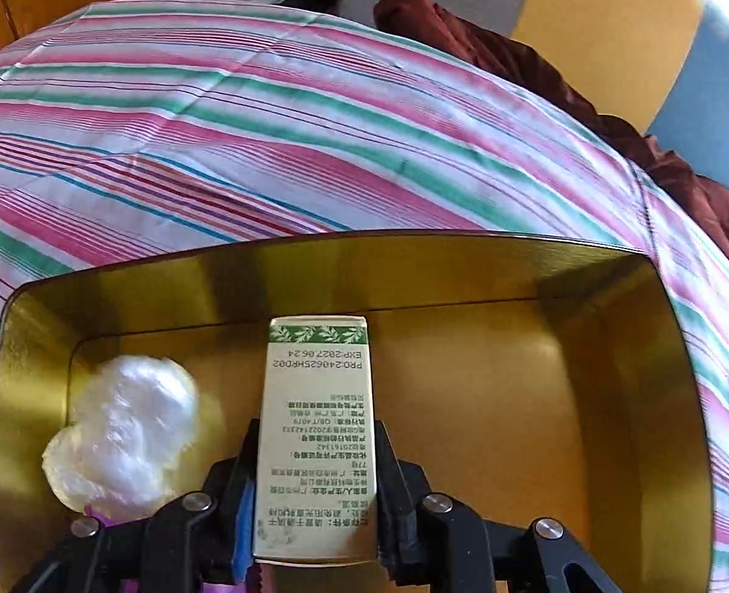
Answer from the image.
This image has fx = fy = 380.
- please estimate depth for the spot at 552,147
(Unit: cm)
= 26
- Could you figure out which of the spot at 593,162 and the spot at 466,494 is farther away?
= spot at 593,162
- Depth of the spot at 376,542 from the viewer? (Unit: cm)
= 8
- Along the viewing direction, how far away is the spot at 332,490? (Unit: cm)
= 8
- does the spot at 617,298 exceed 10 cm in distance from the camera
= Yes.
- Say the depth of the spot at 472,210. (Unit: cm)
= 20
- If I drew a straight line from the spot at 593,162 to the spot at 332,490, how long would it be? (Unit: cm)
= 32
